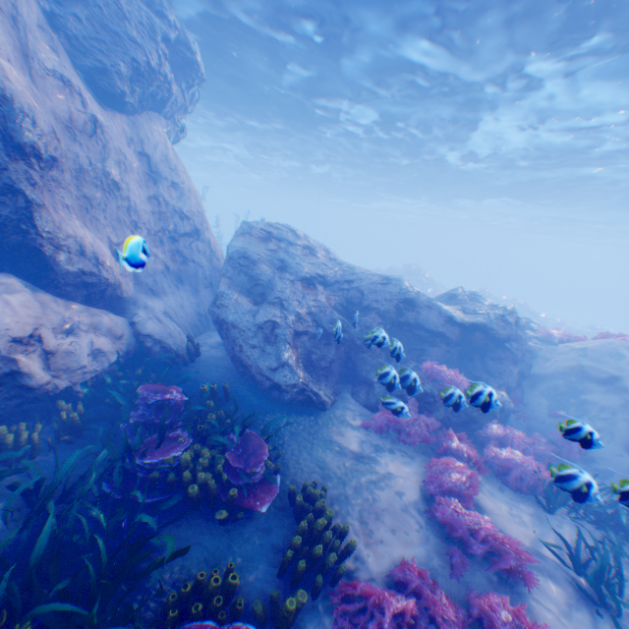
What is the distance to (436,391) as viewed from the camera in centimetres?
841

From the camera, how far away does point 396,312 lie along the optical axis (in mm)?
10742

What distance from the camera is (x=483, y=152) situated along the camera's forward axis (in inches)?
834

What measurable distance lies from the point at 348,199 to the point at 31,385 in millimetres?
48903

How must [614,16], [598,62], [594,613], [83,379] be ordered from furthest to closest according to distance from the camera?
1. [598,62]
2. [614,16]
3. [83,379]
4. [594,613]

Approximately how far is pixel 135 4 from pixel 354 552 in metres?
15.6

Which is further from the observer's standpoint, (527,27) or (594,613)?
(527,27)

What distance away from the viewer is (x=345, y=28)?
11469mm

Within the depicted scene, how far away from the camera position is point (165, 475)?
5.22m

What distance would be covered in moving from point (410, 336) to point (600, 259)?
9893 cm

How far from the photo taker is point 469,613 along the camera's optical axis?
450cm

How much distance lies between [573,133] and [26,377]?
79.0ft

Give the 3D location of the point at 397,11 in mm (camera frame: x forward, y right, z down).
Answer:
(10250, 2707, -9882)

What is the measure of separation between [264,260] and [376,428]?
634 centimetres

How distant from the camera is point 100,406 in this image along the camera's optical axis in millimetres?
6727

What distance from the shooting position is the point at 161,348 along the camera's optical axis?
26.9 ft

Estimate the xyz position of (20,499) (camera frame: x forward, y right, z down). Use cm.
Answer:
(441, -413, 260)

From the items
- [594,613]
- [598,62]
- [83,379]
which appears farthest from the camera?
[598,62]

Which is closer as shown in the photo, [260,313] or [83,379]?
[83,379]

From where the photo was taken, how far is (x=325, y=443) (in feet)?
22.9

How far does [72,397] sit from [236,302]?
4370 mm

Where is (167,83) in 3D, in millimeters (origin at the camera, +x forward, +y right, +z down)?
(11016, -5146, -8107)

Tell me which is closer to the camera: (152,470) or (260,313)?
(152,470)
